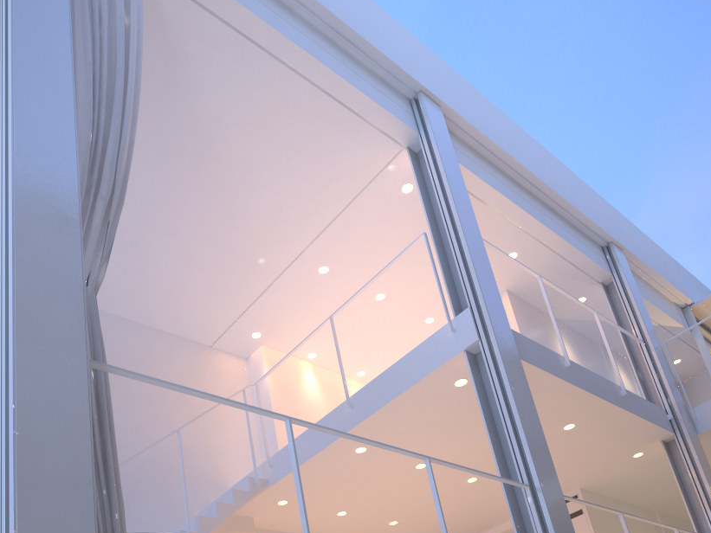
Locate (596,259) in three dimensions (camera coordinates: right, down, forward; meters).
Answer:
(1.51, -0.03, 4.80)

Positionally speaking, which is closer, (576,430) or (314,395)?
(576,430)

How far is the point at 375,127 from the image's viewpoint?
3.71m

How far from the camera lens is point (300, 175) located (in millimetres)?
3813

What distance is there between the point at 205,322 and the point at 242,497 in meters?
1.28

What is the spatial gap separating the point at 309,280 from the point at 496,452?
1.92m

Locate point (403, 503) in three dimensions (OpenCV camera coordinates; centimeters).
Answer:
(30, 138, 419)

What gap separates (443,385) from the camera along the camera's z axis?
323cm

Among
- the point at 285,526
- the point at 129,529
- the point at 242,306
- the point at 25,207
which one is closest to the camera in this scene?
the point at 25,207

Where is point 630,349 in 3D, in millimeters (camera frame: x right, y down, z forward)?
(1730, 504, 4631)

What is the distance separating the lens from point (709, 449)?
14.4 feet

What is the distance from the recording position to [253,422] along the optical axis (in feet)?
14.7

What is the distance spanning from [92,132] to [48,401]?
41.3 inches

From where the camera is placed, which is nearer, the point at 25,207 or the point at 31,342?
the point at 31,342

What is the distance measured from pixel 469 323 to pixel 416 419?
2.00ft

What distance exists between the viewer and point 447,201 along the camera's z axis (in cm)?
350

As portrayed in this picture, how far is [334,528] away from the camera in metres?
4.31

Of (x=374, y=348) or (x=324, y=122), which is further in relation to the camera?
(x=374, y=348)

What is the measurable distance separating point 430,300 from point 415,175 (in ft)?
3.95

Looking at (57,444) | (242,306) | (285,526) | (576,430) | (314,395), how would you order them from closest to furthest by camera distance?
1. (57,444)
2. (576,430)
3. (285,526)
4. (242,306)
5. (314,395)

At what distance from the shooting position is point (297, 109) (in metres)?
3.55

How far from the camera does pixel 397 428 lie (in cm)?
346

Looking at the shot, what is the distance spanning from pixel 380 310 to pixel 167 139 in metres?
1.73
